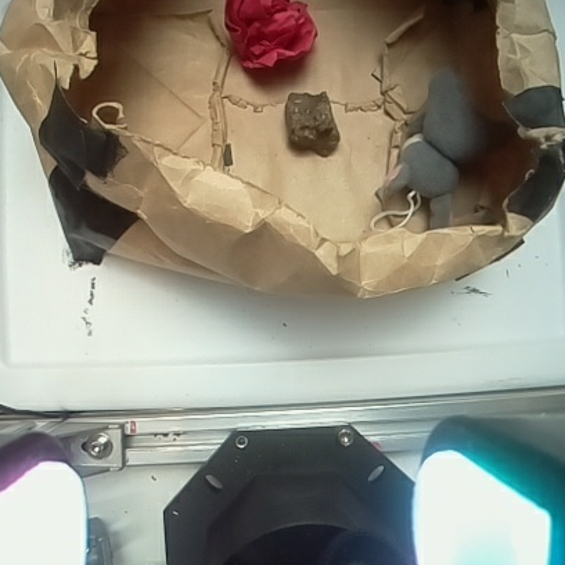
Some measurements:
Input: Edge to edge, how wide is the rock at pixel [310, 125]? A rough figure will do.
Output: 30 millimetres
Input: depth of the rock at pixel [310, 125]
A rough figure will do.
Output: 284 millimetres
